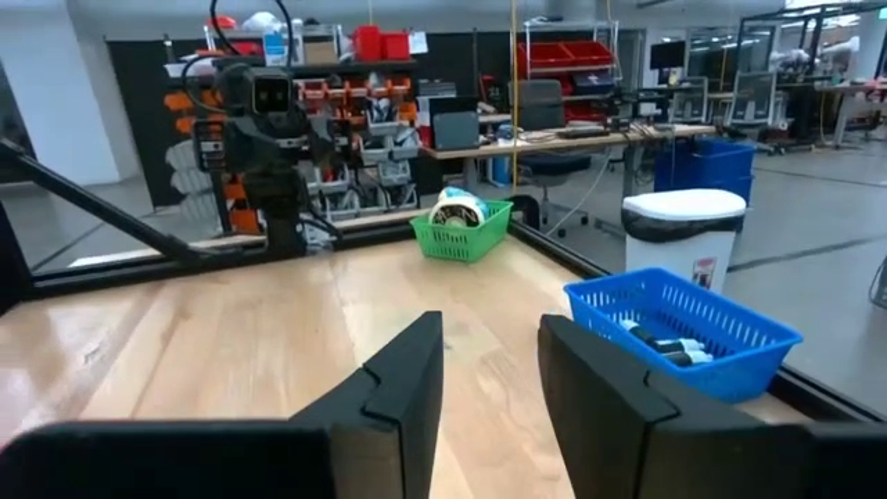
### State the lateral offset of the blue basket at (675, 309) with respect to the gripper tips. Use centimetres. Number only. Positive means right.
20.7

### Can you tell how far the blue basket at (675, 309) is from the camera, in centimetres? Number only.
42.3

